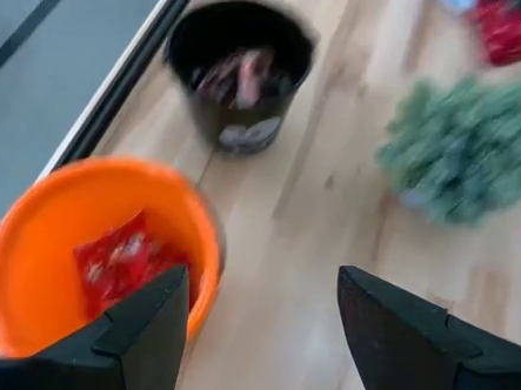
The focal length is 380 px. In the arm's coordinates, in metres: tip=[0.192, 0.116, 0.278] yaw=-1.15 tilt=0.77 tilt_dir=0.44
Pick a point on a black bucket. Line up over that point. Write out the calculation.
Black bucket: at (222, 28)
Spot straight below the gripper: (249, 354)
Error right in the image ≈ -0.023 m
Error up in the image ≈ 0.336 m
Image right, in the arm's axes = (cos(yaw), sin(yaw)) = (cos(-1.15), sin(-1.15)) = (0.408, -0.913)
Image up, in the arm's axes = (-sin(yaw), cos(yaw)) = (0.913, 0.408)
Move = error right × image right + error up × image up = -0.023 × (0.408, -0.913) + 0.336 × (0.913, 0.408) = (0.297, 0.158) m
Target = tip + move = (0.192, 0.116) + (0.297, 0.158) = (0.489, 0.274) m
Length of the move = √(0.297² + 0.158²) = 0.336 m
Lined up already (within 0.02 m)? 0.336 ≥ 0.02, so no
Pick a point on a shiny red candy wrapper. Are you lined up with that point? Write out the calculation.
Shiny red candy wrapper: at (121, 260)
Spot straight below the gripper: (249, 354)
Error right in the image ≈ -0.112 m
Error up in the image ≈ 0.074 m
Image right, in the arm's axes = (cos(yaw), sin(yaw)) = (cos(-1.15), sin(-1.15)) = (0.408, -0.913)
Image up, in the arm's axes = (-sin(yaw), cos(yaw)) = (0.913, 0.408)
Move = error right × image right + error up × image up = -0.112 × (0.408, -0.913) + 0.074 × (0.913, 0.408) = (0.022, 0.132) m
Target = tip + move = (0.192, 0.116) + (0.022, 0.132) = (0.214, 0.248) m
Length of the move = √(0.022² + 0.132²) = 0.134 m
Lined up (within 0.02 m)? 0.134 ≥ 0.02, so no
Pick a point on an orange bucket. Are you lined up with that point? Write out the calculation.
Orange bucket: at (87, 199)
Spot straight below the gripper: (249, 354)
Error right in the image ≈ -0.137 m
Error up in the image ≈ 0.118 m
Image right, in the arm's axes = (cos(yaw), sin(yaw)) = (cos(-1.15), sin(-1.15)) = (0.408, -0.913)
Image up, in the arm's axes = (-sin(yaw), cos(yaw)) = (0.913, 0.408)
Move = error right × image right + error up × image up = -0.137 × (0.408, -0.913) + 0.118 × (0.913, 0.408) = (0.052, 0.173) m
Target = tip + move = (0.192, 0.116) + (0.052, 0.173) = (0.244, 0.289) m
Length of the move = √(0.052² + 0.173²) = 0.181 m
Lined up (within 0.02 m)? 0.181 ≥ 0.02, so no
